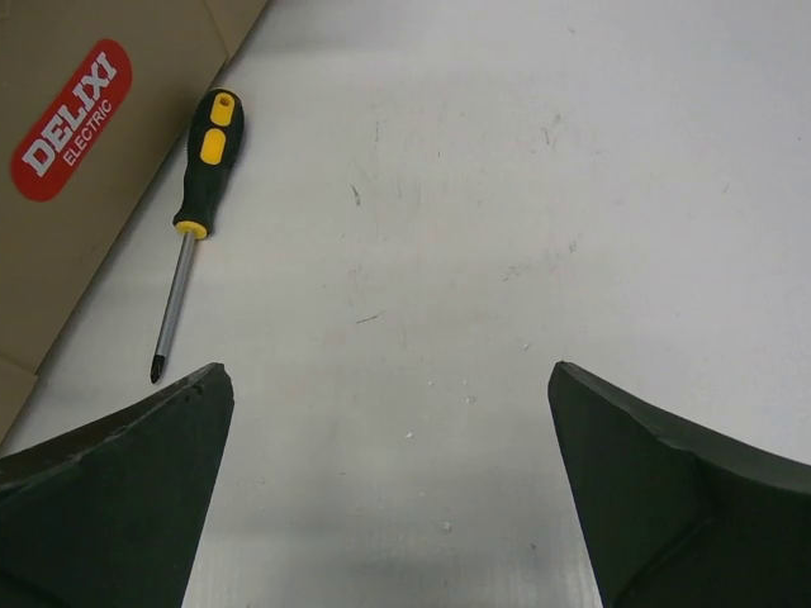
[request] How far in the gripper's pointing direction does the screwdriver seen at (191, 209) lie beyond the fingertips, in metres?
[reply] 0.120 metres
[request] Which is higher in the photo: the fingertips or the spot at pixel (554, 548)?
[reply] the fingertips
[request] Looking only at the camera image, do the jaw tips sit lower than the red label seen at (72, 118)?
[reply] yes
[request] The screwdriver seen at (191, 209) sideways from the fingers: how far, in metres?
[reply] left 0.096 metres
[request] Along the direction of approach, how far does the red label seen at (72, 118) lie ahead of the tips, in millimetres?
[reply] 117 millimetres
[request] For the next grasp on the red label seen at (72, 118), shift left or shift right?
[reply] left
